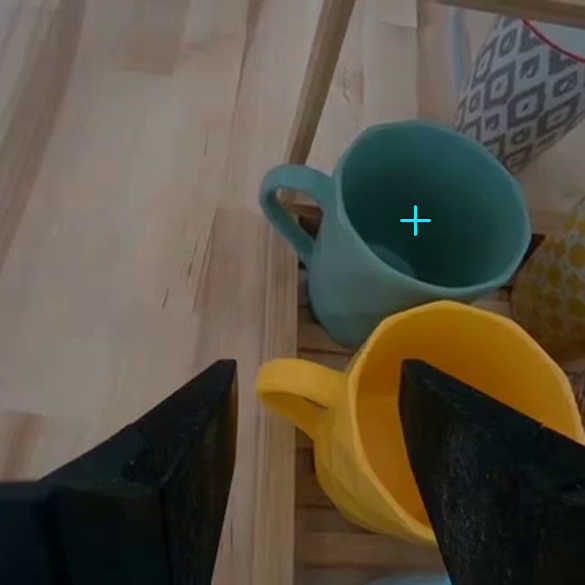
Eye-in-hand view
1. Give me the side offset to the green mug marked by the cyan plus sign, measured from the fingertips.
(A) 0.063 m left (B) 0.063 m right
(B) 0.063 m right
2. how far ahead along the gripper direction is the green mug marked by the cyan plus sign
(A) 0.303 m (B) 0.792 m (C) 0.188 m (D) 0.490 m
(C) 0.188 m
